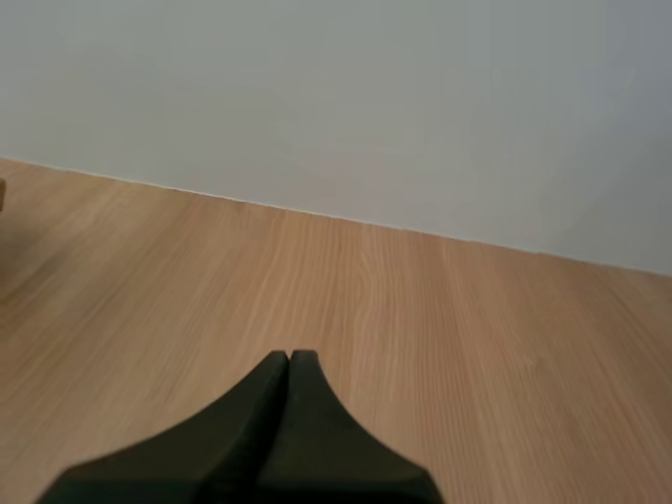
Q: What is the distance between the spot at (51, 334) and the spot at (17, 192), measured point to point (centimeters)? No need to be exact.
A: 20 cm
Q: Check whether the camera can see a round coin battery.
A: no
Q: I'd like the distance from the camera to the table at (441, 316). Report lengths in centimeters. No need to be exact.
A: 34 cm
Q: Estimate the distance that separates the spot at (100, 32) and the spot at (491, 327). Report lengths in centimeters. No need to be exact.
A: 42 cm
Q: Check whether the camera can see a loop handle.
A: no
